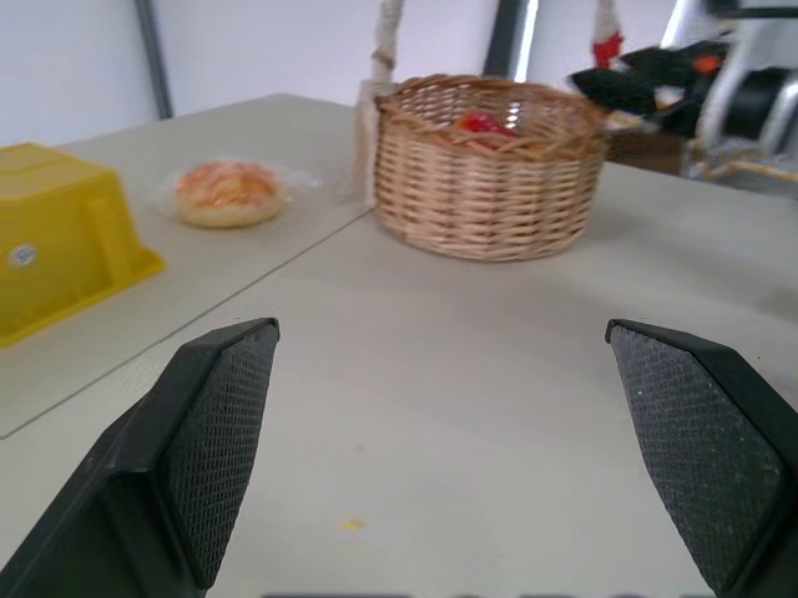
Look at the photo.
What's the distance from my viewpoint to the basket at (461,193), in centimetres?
~38.4 cm

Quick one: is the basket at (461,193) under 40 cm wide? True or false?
true

